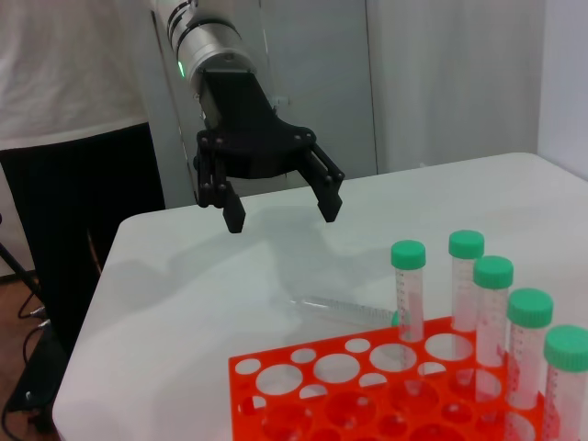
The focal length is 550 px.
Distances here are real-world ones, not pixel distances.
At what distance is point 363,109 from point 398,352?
1769mm

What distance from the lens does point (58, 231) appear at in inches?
42.63

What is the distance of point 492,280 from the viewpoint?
0.31 metres

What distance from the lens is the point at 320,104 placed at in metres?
2.03

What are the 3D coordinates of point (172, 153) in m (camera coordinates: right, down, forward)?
(-0.461, -0.245, 2.009)

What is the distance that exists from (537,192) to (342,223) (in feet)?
0.83

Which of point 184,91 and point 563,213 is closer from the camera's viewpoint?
point 563,213

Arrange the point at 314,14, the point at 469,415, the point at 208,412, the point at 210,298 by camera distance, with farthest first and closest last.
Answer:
the point at 314,14
the point at 210,298
the point at 208,412
the point at 469,415

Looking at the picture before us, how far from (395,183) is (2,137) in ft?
2.20

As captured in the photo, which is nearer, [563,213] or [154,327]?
[154,327]

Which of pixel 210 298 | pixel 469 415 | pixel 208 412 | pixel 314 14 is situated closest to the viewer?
pixel 469 415

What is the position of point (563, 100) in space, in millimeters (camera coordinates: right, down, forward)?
(354, -163, 755)

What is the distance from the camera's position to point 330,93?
201.7 cm

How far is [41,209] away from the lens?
41.62 inches

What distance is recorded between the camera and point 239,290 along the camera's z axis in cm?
55.1

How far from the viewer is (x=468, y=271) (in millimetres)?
345

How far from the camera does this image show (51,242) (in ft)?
3.56

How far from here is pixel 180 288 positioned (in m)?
0.56

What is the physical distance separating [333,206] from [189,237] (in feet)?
1.00

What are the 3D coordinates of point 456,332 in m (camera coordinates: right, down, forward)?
(0.102, 0.072, 0.366)

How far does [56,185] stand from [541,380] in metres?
0.96

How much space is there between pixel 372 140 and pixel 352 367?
1.81 meters

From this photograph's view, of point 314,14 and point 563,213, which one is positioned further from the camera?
point 314,14
